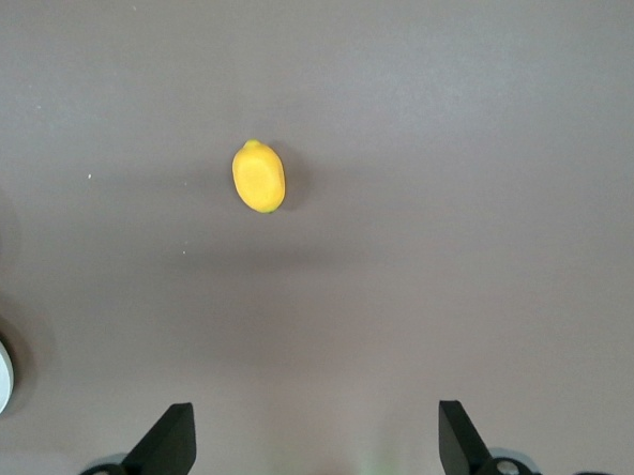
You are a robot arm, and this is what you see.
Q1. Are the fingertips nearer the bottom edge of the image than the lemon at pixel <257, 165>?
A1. Yes.

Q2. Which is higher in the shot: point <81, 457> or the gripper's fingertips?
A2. The gripper's fingertips.

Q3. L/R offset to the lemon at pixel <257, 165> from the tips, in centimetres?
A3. Left: 9.0 centimetres.

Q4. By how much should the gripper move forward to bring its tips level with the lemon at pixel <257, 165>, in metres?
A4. 0.354 metres.

